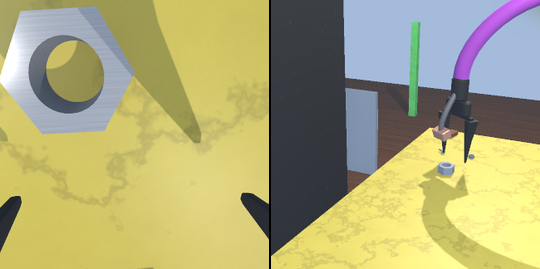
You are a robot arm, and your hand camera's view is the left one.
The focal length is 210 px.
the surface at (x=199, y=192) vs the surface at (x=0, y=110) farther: The surface at (x=199, y=192).
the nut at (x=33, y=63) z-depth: 67 millimeters.
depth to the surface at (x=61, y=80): 86 millimeters.
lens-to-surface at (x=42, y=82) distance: 77 millimeters.
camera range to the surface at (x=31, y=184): 100 millimeters.
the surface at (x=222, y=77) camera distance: 94 millimeters.
